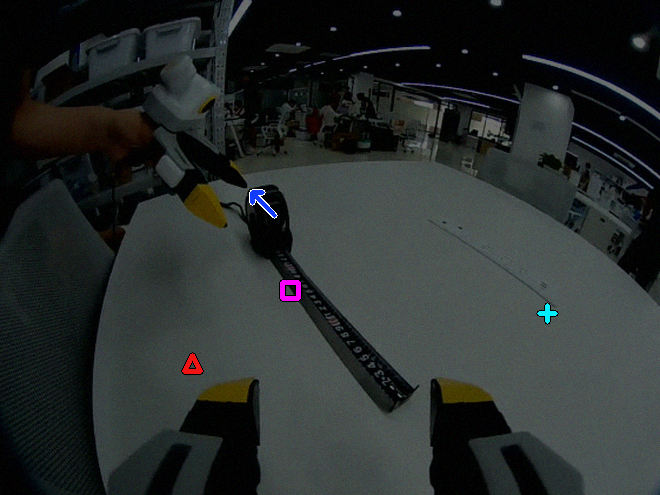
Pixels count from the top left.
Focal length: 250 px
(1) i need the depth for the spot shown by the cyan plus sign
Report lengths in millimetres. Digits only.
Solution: 252
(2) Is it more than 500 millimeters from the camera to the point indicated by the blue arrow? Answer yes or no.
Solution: no
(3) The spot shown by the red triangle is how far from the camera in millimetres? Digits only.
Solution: 187
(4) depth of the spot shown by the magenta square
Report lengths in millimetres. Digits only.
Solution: 283
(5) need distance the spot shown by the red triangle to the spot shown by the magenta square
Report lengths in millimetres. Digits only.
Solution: 139
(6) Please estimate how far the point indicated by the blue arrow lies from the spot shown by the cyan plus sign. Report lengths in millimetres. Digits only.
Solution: 463
